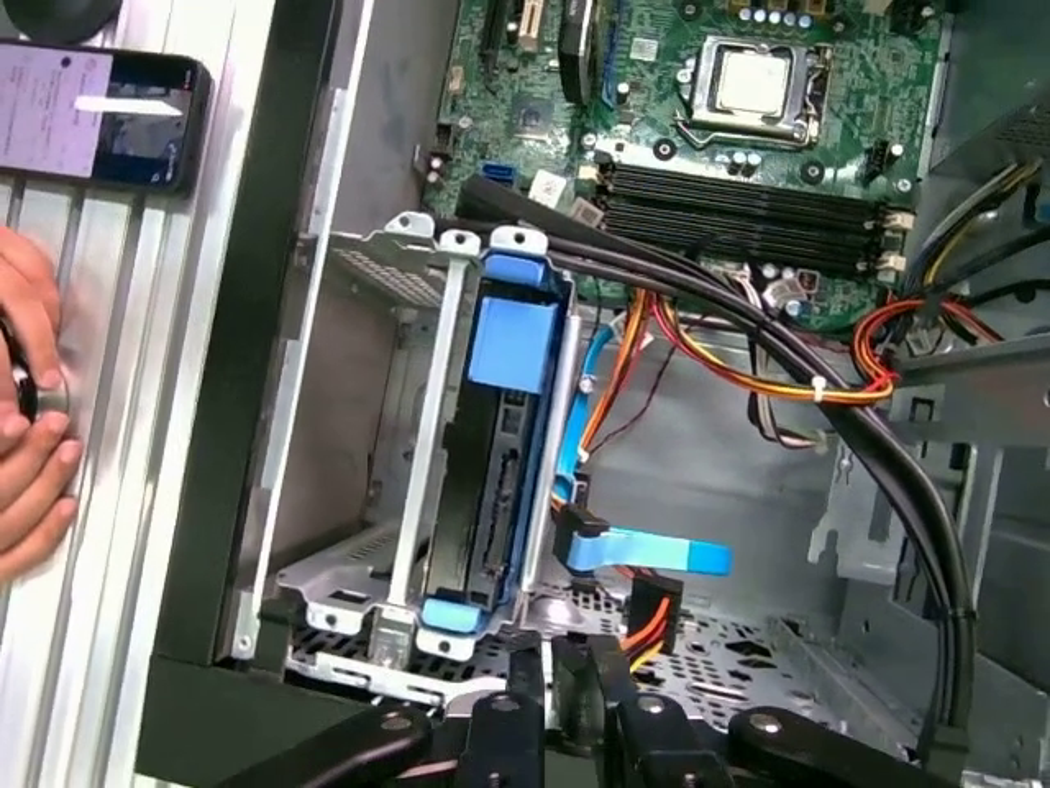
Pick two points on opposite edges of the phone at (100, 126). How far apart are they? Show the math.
Real size ≈ 7.7 cm
Edges: (95, 181), (107, 50)
Apparent size = sqrt((107 - 95)^2 + (181 - 50)^2) = 132 px
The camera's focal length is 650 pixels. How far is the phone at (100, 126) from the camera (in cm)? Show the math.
Distance from the camera = focal length * real size / apparent size = 650 * 7.7 / 132 = 37.9 cm
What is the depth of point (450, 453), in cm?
20.0
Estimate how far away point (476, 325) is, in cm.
20.0
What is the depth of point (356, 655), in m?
0.193
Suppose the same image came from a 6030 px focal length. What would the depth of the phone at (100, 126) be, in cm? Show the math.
Distance from the camera = focal length * real size / apparent size = 6030 * 7.7 / 132 = 351.8 cm
